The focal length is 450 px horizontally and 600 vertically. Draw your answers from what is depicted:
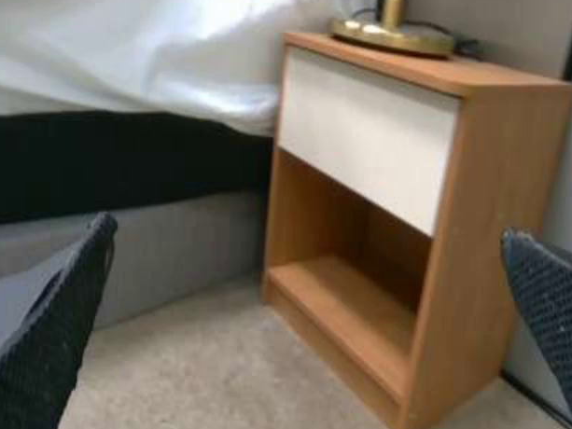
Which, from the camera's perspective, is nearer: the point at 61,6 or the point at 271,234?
the point at 61,6

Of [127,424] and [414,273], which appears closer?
[127,424]

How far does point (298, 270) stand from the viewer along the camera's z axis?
951mm

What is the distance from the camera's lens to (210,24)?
0.746 meters

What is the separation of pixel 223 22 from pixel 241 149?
191 millimetres

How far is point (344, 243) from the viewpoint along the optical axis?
104.0cm

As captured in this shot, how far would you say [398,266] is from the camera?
100.9 centimetres

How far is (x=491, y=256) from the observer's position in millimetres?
703

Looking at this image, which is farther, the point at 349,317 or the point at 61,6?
the point at 349,317

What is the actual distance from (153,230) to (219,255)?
165 mm

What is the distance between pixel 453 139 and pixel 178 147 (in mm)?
462

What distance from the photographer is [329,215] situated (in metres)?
0.988

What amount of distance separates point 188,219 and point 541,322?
2.632 ft

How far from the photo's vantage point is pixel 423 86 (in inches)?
23.28

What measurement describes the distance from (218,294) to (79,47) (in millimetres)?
461

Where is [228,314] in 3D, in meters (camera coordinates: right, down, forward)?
(-0.116, 0.152, 0.907)

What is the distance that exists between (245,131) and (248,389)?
344 millimetres

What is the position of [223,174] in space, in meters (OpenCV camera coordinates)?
(-0.120, -0.057, 0.879)

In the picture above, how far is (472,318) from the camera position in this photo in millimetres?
718

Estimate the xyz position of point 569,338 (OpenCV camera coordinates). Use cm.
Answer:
(6.1, 2.0, 9.7)

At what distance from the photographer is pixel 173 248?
0.866m
